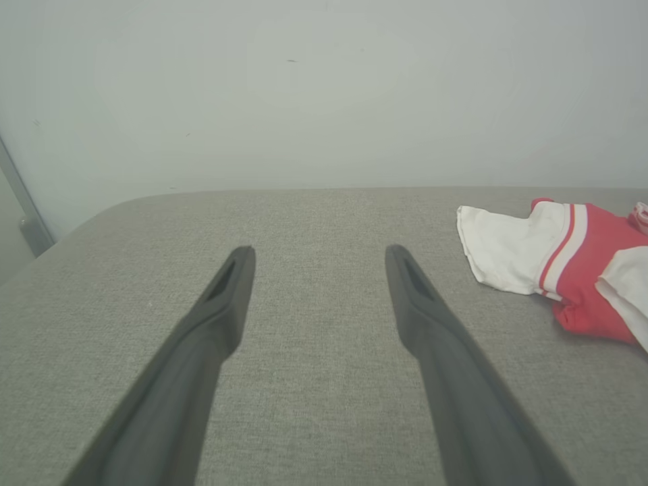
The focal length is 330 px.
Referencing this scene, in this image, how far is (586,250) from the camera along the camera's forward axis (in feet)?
0.85

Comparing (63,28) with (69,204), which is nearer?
(63,28)

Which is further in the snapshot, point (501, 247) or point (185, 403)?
point (501, 247)

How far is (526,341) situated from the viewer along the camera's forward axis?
23.2 cm

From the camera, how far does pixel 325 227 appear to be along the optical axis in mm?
374

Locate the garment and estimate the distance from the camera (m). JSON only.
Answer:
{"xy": [611, 277], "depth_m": 0.222}

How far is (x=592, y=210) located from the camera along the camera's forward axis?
312 mm

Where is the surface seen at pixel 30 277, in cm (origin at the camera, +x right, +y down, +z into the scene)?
(-31.0, 3.6, 34.5)

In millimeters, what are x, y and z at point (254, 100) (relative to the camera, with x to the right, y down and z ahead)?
(-124, -255, 585)

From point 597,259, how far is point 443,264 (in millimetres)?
116

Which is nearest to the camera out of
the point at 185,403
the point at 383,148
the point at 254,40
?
the point at 185,403

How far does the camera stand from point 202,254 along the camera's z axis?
342 millimetres

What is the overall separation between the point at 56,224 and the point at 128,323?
68.1cm

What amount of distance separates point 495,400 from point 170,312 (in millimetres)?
270

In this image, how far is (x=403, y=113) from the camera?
579mm

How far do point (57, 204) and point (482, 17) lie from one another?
35.98 inches

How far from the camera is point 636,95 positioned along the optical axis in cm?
53.3

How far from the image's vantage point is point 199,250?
0.35 meters
